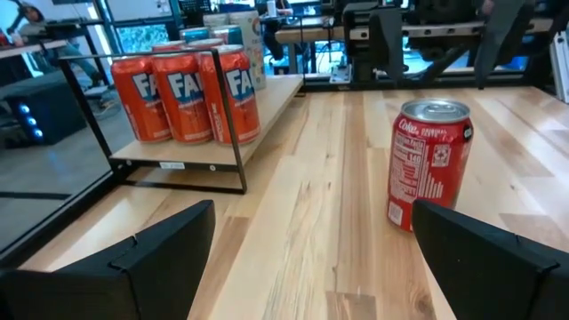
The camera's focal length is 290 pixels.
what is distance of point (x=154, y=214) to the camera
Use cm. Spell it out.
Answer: Thirty-seven centimetres
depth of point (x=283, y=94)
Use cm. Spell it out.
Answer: Sixty centimetres
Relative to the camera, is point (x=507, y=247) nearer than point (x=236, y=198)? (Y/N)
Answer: Y
